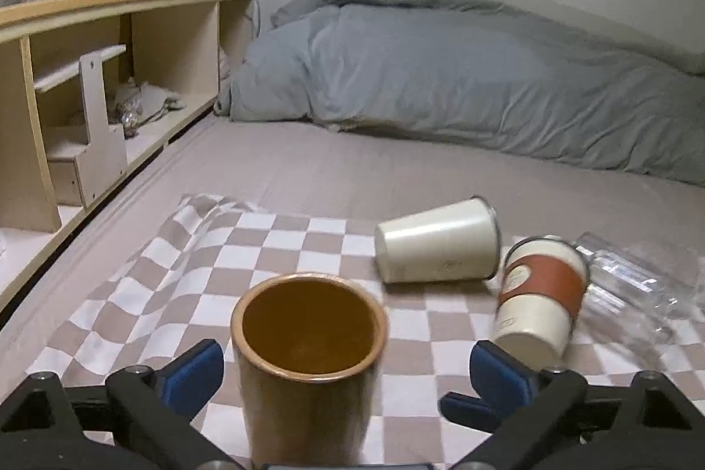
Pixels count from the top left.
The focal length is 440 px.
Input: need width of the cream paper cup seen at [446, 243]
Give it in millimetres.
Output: 66
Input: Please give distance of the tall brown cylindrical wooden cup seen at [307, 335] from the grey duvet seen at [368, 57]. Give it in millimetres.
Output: 888
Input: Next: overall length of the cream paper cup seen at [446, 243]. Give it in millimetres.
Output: 116
